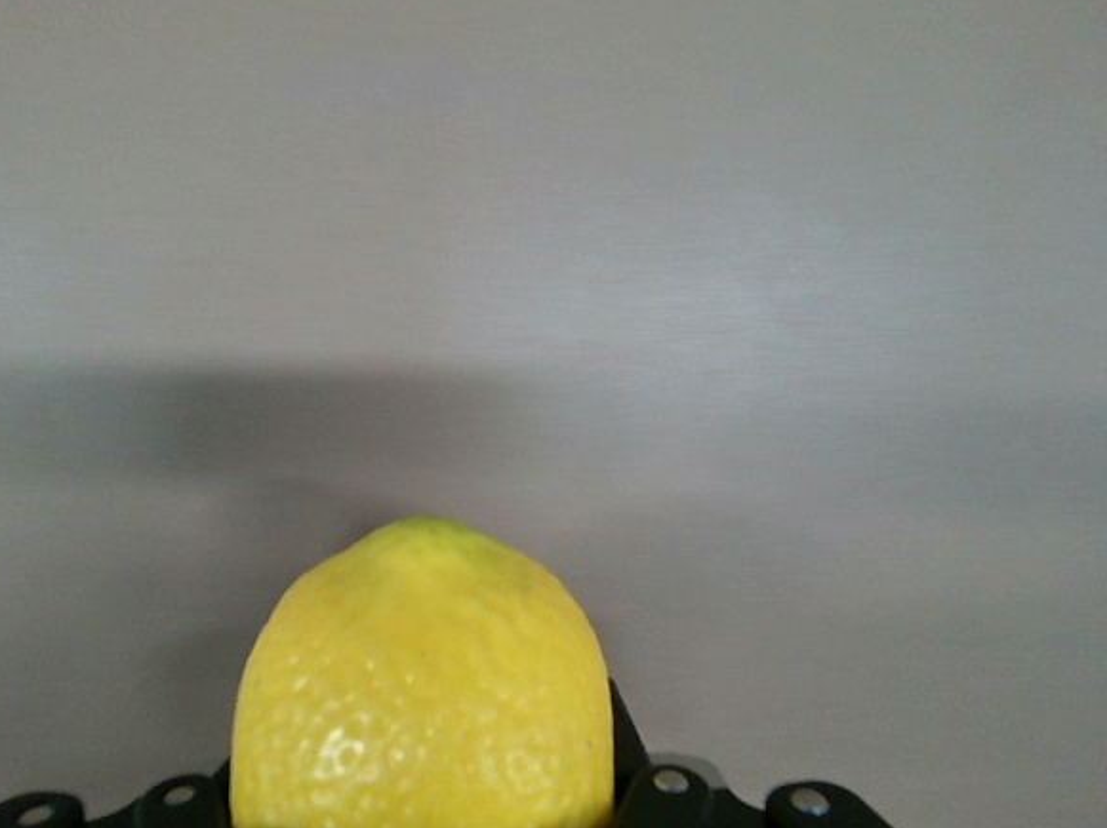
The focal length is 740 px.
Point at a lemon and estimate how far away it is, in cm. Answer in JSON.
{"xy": [423, 739], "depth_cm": 10.0}
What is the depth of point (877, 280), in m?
0.198
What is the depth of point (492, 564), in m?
0.123
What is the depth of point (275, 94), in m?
0.190
